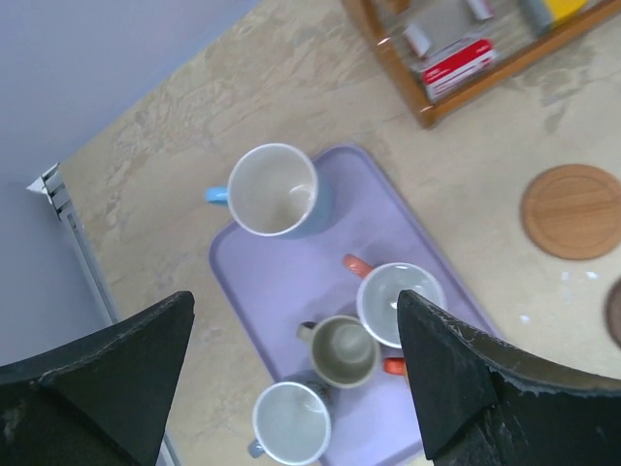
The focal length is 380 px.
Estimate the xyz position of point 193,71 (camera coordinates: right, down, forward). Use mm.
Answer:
(-160, -216, 491)

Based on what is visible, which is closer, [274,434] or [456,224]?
[274,434]

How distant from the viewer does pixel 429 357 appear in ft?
0.364

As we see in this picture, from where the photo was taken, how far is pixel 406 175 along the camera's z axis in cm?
40.2

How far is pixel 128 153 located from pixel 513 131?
471 mm

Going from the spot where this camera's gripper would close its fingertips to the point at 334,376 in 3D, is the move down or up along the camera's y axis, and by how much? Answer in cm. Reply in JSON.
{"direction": "down", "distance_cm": 10.6}

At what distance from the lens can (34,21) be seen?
0.373 meters

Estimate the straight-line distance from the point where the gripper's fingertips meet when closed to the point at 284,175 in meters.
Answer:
0.259

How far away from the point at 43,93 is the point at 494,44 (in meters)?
0.513

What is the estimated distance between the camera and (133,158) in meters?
0.504

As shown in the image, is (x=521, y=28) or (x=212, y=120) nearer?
(x=521, y=28)

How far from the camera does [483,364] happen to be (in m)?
0.078

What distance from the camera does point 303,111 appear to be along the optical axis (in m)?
0.443

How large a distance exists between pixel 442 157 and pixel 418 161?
25mm

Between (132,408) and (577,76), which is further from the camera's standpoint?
(577,76)

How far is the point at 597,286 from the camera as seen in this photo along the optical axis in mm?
343

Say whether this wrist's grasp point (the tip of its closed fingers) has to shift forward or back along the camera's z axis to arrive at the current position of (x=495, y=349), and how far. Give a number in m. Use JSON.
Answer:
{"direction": "back", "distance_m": 0.060}

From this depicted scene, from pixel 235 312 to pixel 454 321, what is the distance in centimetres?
35.1

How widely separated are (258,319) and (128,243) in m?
0.210

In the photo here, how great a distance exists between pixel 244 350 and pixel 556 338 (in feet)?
1.050

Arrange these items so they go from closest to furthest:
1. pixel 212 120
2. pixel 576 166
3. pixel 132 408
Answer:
pixel 132 408 → pixel 576 166 → pixel 212 120

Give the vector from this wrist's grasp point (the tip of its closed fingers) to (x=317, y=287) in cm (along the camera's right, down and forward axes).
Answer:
(1.1, 3.1, 26.5)

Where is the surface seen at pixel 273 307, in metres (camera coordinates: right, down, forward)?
(-0.047, 0.080, 0.425)

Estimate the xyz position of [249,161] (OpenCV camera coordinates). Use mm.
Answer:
(-59, -67, 340)

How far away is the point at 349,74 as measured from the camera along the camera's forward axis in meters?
0.431

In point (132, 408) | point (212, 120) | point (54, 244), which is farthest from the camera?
point (54, 244)

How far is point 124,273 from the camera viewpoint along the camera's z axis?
0.490 meters
